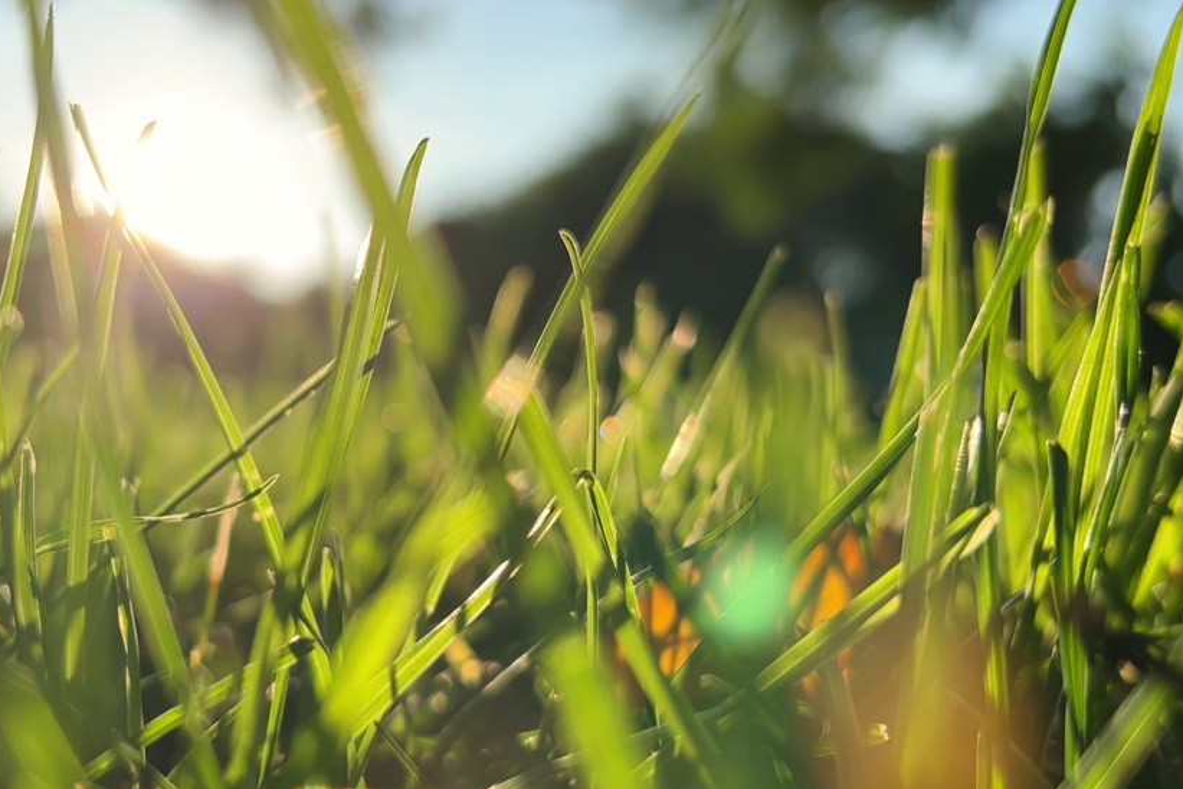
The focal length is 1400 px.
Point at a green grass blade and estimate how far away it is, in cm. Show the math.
Pixel: (348, 377)
Opposite edges: (297, 562), (418, 144)
Span in the image = √((418 − 297)² + (562 − 144)²) = 435 px
True span ≈ 4.6 cm
Depth = focal length × true span / span in the image = 1400 × 4.6 / 435 = 14.8 cm
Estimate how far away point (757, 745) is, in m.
0.145
